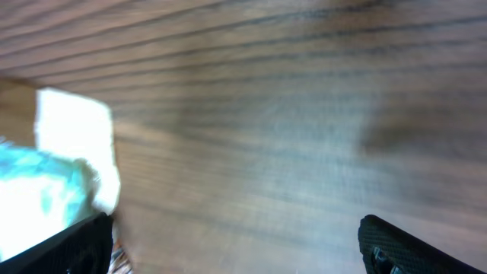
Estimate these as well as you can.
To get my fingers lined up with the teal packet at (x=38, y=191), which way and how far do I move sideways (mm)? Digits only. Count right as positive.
-128
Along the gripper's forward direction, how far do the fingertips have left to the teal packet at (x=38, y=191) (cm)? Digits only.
5.2
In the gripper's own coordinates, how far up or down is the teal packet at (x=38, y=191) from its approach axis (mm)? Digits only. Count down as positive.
25
